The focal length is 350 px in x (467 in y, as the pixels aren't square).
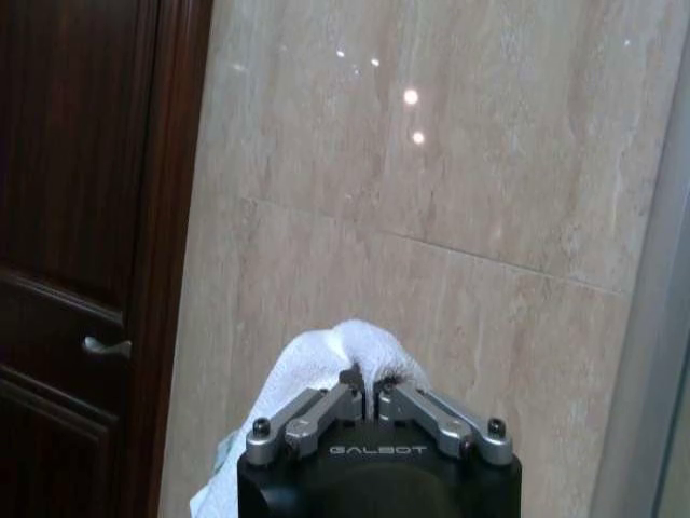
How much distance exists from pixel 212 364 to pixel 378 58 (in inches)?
13.08

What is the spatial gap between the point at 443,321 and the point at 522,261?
87 mm

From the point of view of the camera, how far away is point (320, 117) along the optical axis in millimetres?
394

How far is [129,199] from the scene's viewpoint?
0.586 metres

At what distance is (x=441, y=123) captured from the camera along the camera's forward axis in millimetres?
361

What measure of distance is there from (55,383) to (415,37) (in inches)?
29.01

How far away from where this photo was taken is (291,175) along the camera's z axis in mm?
404

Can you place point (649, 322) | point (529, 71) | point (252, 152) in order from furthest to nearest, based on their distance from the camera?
point (252, 152) > point (529, 71) > point (649, 322)

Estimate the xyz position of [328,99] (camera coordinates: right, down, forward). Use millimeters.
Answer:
(-24, -139, 392)

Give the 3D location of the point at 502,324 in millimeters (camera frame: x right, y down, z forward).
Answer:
(152, 44, 348)

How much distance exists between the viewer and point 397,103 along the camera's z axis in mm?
372

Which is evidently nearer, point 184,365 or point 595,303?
point 595,303

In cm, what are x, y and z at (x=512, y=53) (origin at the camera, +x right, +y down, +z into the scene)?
(16.0, -15.6, 34.3)

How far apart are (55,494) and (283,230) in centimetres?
61.2

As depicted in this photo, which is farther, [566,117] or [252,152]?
[252,152]

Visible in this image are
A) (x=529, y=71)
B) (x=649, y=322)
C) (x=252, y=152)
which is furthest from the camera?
(x=252, y=152)

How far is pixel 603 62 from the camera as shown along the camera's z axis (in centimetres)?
32.3

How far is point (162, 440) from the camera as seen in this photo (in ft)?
1.497

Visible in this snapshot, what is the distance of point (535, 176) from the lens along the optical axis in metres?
0.339

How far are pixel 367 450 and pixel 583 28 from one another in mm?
364

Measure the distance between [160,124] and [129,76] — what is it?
21.9cm

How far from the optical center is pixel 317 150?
1.299ft

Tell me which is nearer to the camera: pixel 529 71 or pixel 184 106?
pixel 529 71
